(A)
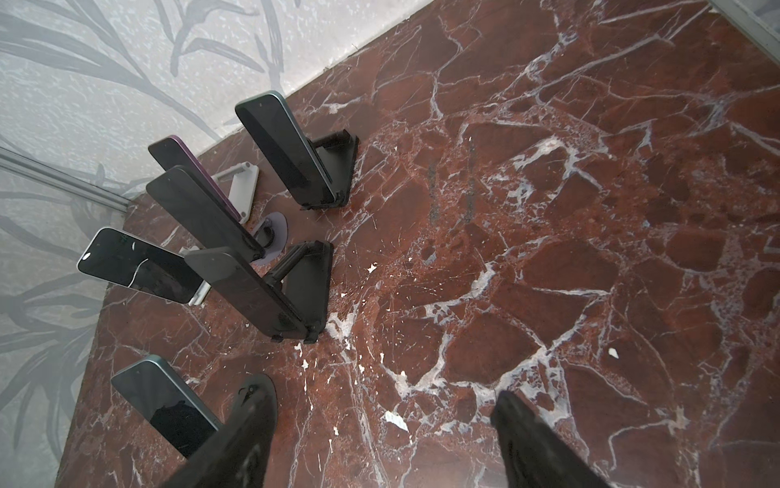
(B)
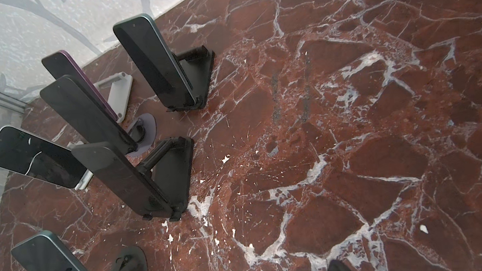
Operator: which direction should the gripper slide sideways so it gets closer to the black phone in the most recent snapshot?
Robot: left
